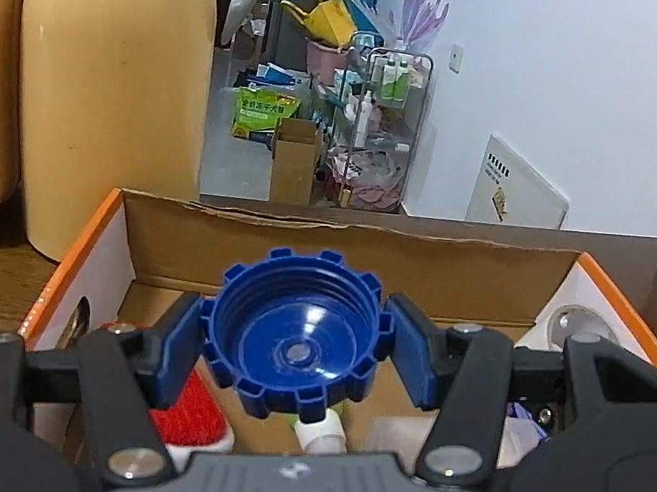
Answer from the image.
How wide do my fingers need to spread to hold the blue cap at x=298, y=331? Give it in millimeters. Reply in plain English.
To fit around the blue cap at x=298, y=331, the fingers should spread 49 millimeters.
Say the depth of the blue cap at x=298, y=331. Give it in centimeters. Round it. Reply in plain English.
The blue cap at x=298, y=331 has a depth from the camera of 15 centimeters.
